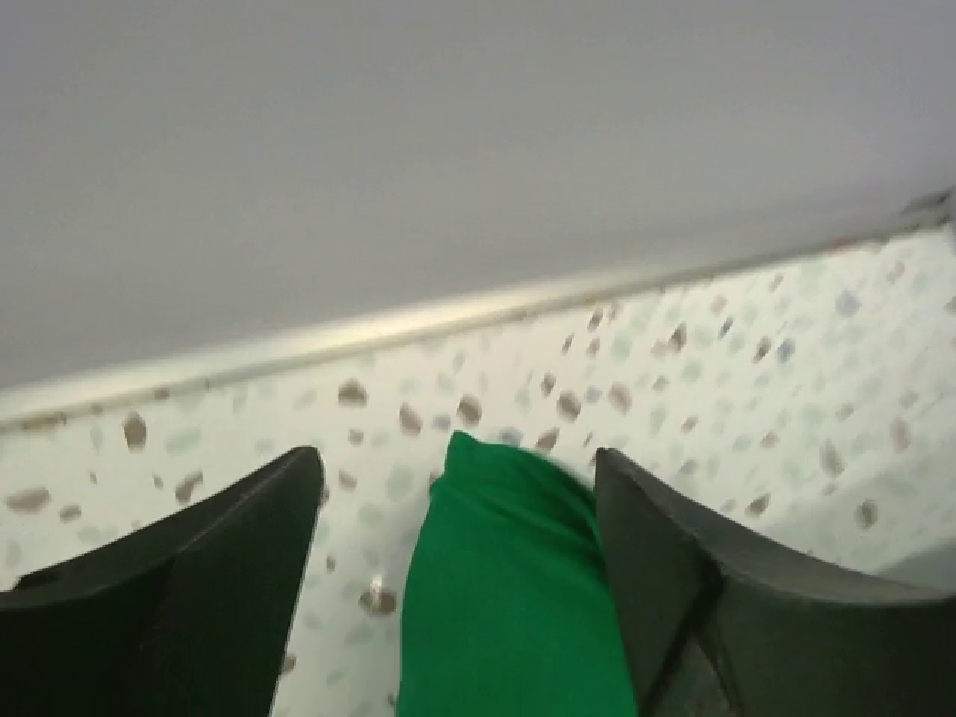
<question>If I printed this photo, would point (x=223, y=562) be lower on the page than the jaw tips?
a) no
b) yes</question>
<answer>b</answer>
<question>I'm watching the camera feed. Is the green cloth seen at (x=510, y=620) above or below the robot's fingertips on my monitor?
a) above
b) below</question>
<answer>b</answer>
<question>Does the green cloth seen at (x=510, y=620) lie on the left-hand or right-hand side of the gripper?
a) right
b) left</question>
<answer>a</answer>
